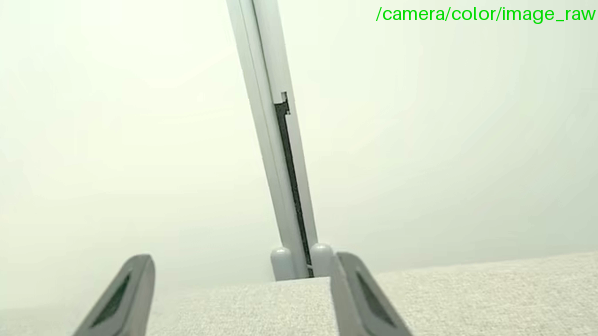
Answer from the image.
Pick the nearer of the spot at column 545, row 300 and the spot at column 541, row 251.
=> the spot at column 545, row 300
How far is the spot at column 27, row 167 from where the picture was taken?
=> 74.7 cm
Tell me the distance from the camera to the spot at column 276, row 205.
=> 74.5 cm
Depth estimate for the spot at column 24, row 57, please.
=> 68.5 cm
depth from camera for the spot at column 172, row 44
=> 67.0 cm
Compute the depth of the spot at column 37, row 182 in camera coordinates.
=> 75.7 cm
